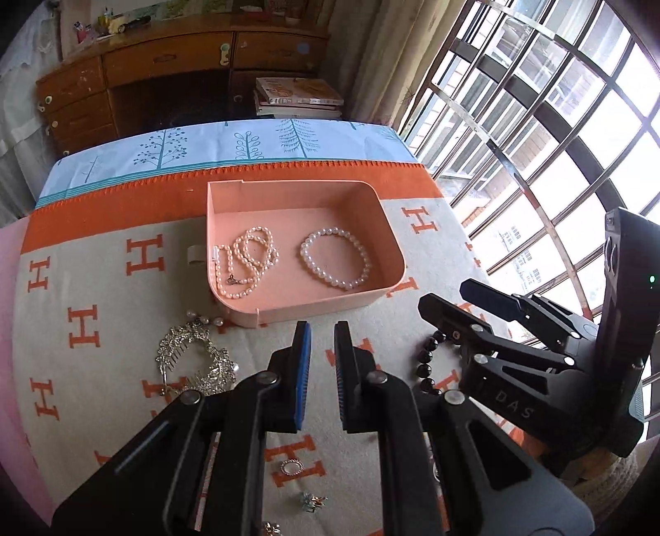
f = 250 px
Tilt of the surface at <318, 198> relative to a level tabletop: 88 deg
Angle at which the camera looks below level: 58 deg
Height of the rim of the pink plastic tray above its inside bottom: 2 inches
